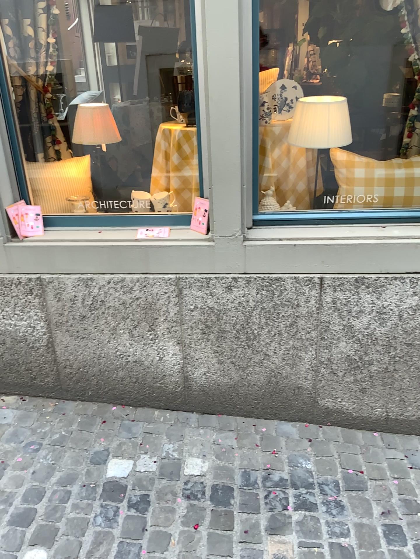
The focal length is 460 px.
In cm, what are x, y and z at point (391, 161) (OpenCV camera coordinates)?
(81, -50, 207)

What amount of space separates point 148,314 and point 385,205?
116cm

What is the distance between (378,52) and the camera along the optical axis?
2857 millimetres

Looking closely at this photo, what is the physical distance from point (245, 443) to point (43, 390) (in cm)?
104

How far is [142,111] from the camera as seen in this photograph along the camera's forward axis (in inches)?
135

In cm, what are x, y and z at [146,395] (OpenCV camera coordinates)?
(-31, 60, 229)

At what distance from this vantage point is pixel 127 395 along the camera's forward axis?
2301 mm

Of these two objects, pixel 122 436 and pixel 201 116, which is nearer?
pixel 201 116

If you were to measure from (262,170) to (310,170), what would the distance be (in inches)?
11.9

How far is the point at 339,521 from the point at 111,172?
2938mm

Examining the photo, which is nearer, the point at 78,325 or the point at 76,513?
the point at 76,513

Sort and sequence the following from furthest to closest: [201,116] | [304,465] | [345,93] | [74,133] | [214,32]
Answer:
[345,93]
[74,133]
[304,465]
[201,116]
[214,32]

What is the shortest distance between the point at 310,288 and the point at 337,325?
214 millimetres

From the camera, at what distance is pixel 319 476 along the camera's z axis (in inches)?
77.0

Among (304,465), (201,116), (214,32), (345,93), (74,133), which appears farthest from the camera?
(345,93)

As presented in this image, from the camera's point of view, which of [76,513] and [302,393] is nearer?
[76,513]

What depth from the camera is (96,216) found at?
2229 mm

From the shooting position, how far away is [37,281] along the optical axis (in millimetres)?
2123

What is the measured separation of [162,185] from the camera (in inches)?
97.0

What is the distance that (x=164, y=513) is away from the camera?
69.5 inches

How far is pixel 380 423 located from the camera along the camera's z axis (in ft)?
7.29

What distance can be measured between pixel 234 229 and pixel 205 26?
2.54ft

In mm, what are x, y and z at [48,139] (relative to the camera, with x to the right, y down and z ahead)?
(-789, -656, 2279)
